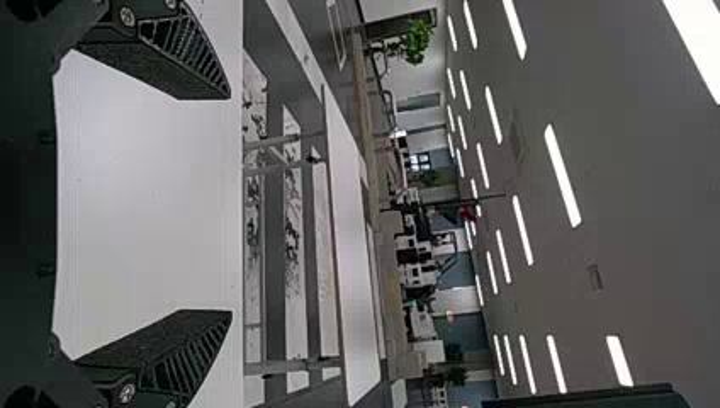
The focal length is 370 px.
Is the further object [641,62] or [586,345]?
[586,345]

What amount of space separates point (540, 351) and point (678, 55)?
590.5cm

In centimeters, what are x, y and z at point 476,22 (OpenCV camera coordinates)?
(232.1, -376.6, 769.6)

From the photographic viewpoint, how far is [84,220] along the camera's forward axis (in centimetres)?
35.7

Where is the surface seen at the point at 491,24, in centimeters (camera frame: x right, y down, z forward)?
(225.9, -319.0, 657.8)

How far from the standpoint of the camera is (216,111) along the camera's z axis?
0.630 m

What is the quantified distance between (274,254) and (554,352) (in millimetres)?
5278

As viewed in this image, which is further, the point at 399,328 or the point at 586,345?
the point at 399,328

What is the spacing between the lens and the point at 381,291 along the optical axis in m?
6.675

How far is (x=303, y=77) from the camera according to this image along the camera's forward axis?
4.020 meters

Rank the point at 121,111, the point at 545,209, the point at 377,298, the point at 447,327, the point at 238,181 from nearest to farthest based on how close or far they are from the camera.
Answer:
1. the point at 121,111
2. the point at 238,181
3. the point at 545,209
4. the point at 377,298
5. the point at 447,327

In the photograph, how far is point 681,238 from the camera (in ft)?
8.046

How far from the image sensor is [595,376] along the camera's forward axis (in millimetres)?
4328

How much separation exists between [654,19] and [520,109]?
11.076 feet

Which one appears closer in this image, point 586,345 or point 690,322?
point 690,322

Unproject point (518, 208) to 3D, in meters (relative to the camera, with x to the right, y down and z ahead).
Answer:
(2.797, 0.107, 6.727)

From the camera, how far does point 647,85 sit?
254.9 cm

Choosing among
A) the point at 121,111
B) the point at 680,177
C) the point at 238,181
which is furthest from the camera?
the point at 680,177

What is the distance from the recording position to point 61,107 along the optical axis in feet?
1.162

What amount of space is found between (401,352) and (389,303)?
99.8 centimetres

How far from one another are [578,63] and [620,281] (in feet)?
6.875

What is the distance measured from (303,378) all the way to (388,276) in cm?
476.8

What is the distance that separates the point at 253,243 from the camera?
2234 mm
